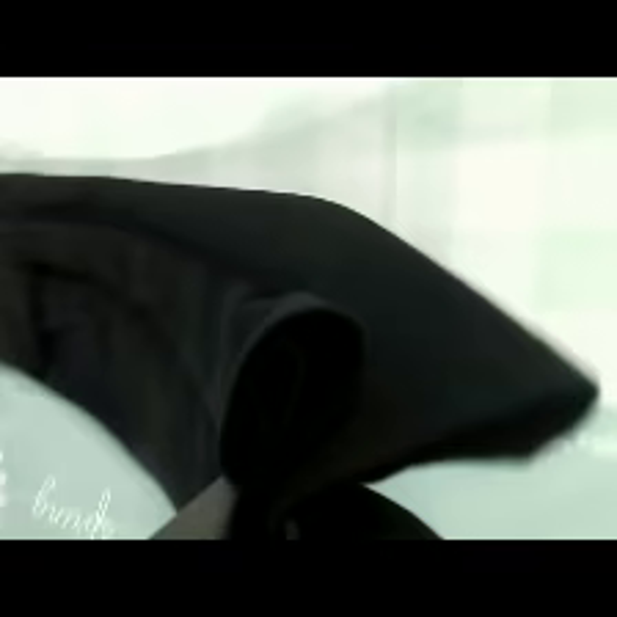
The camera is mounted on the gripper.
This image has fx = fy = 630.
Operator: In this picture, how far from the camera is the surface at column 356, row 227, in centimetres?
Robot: Estimated at 33.4 centimetres.
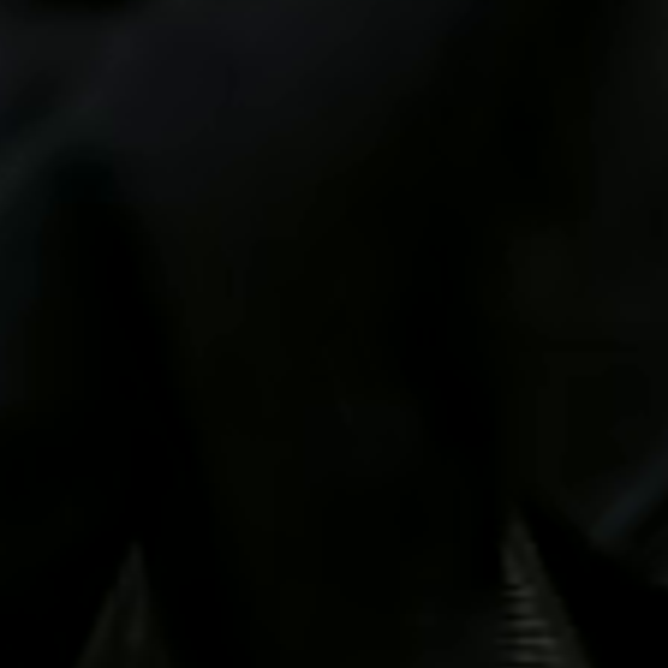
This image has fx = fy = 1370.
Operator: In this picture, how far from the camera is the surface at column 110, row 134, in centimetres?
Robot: Estimated at 21.5 centimetres.
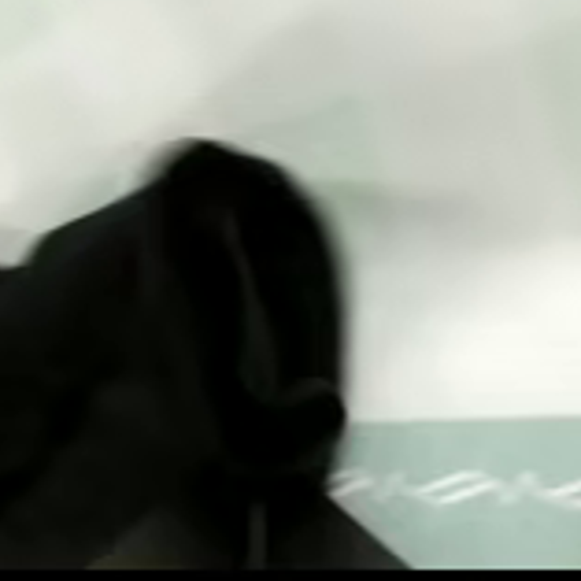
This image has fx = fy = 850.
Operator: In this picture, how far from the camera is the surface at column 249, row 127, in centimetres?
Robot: Estimated at 21.3 centimetres.
